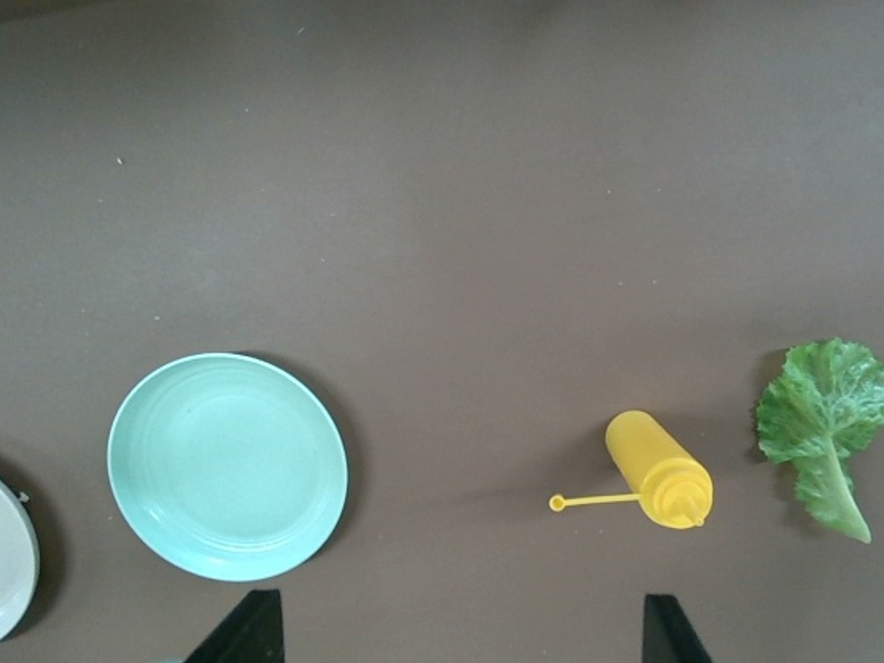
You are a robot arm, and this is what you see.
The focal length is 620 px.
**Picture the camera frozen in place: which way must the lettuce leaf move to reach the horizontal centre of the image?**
left

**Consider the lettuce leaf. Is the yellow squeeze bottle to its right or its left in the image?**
left

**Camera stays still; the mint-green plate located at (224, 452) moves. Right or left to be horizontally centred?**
right

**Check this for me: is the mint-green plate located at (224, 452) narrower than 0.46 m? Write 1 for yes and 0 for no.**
1

